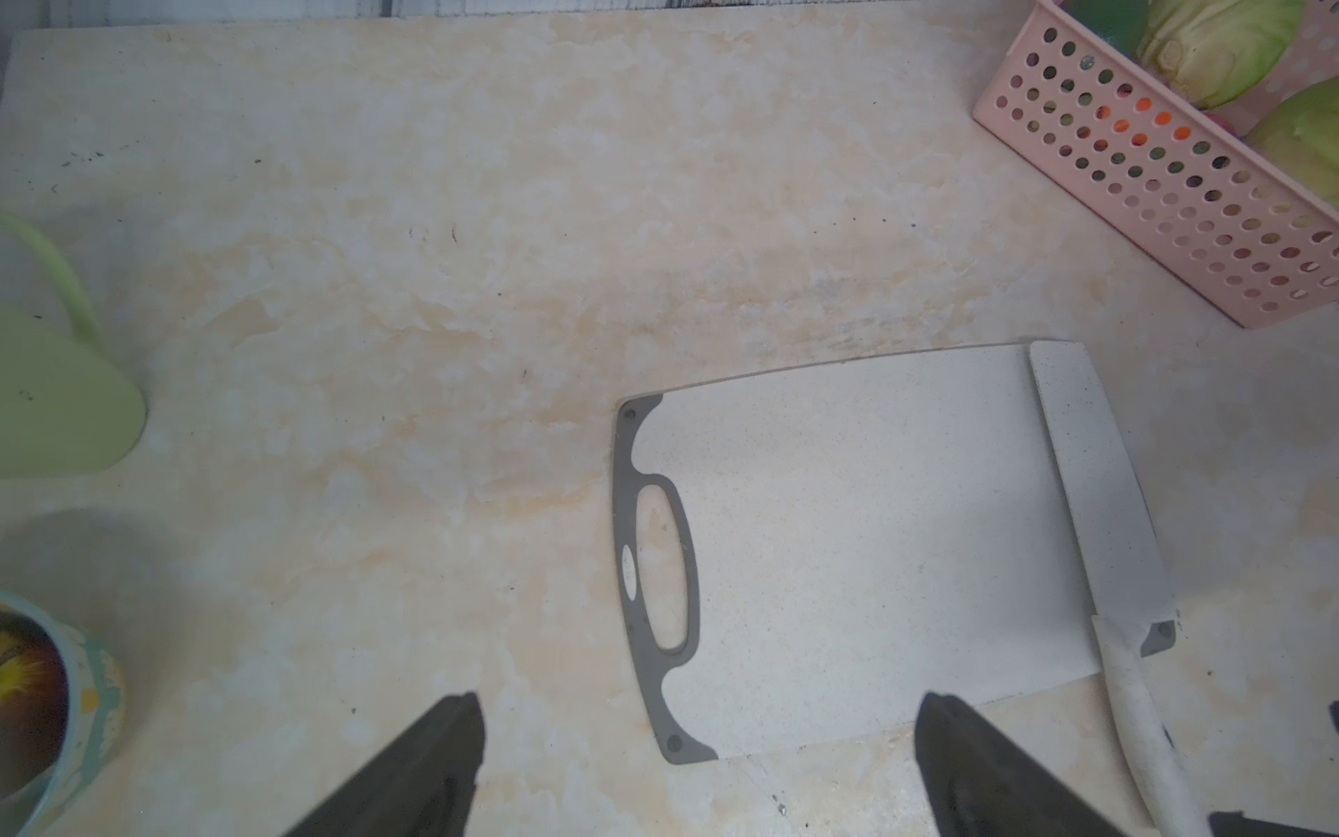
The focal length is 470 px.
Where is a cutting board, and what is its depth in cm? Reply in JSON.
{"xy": [862, 486], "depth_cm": 29.0}
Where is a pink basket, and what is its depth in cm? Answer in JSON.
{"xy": [1215, 213], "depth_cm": 31.3}
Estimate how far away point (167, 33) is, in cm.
32.2
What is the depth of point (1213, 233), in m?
0.322
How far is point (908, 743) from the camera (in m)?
0.259
